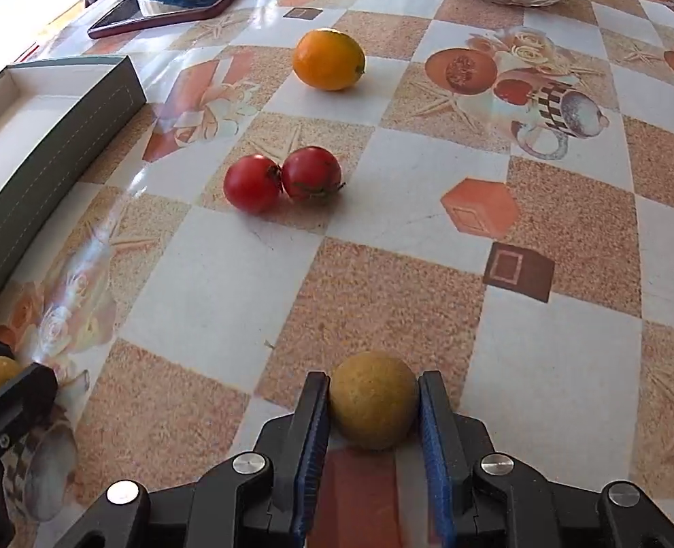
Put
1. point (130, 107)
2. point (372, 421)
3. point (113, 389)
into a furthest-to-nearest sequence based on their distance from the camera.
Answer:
point (130, 107), point (113, 389), point (372, 421)

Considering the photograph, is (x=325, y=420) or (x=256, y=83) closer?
(x=325, y=420)

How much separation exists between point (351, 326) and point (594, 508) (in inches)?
3.71

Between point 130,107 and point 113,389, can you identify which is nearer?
point 113,389

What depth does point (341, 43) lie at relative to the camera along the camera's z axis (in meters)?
0.185

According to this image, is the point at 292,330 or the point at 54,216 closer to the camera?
the point at 292,330

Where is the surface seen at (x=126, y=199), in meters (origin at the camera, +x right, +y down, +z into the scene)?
(-0.103, -0.036, 0.184)

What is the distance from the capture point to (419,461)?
11.5cm

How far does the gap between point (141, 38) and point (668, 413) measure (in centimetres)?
42.3

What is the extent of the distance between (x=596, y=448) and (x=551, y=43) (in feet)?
0.828

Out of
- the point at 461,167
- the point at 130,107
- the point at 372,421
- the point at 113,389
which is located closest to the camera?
the point at 372,421

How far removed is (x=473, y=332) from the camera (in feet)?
0.437

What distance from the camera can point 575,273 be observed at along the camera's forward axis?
0.139 meters

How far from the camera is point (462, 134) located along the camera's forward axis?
182 mm

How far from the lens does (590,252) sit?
0.469 ft

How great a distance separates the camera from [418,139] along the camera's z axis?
182 mm

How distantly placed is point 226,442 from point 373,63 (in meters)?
0.206

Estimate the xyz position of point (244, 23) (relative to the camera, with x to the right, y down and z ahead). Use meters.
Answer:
(-0.073, -0.186, 0.268)

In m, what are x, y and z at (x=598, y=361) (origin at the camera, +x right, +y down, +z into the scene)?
(0.089, 0.030, 0.121)

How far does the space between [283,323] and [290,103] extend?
12.4 centimetres

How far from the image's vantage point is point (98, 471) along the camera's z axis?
0.394 feet

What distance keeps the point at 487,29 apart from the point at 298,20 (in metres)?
0.133

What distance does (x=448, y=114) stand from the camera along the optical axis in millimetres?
190
